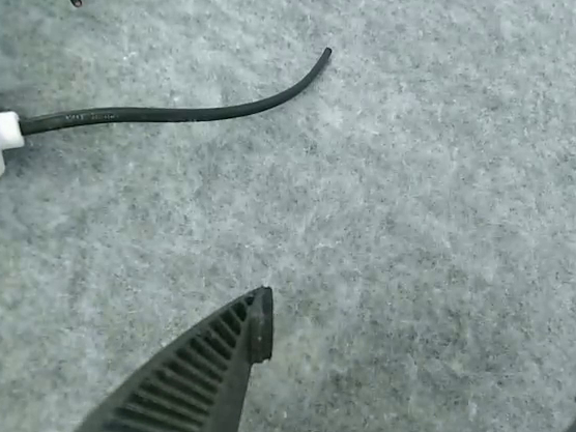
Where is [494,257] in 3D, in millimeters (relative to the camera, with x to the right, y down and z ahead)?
(85, 17, 189)

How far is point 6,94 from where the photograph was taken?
0.170 meters

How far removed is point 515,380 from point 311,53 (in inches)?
6.18

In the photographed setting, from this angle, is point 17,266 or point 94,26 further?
point 94,26

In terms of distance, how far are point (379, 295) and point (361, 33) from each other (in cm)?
12.1

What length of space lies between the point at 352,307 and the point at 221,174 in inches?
2.73

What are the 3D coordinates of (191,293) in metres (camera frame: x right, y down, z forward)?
(-0.033, 0.026, 0.160)

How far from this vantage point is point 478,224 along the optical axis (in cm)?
19.3

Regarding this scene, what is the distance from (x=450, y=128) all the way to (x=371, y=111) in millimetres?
38

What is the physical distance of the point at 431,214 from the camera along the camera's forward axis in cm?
19.0

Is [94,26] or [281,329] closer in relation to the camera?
[281,329]

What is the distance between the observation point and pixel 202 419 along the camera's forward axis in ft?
0.291

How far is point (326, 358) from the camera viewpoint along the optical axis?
0.161m

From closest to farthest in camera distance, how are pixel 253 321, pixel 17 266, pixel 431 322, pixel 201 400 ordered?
pixel 201 400, pixel 253 321, pixel 17 266, pixel 431 322

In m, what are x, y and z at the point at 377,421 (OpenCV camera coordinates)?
(0.031, 0.070, 0.158)

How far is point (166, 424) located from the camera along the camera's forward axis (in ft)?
0.285

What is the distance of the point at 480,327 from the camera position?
0.581 feet

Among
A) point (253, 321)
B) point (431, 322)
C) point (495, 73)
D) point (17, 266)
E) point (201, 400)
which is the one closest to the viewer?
point (201, 400)

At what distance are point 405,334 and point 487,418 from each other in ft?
0.137

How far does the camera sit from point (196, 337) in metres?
0.109

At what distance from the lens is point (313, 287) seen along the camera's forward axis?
0.554 feet

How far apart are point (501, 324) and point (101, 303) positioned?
0.147 meters
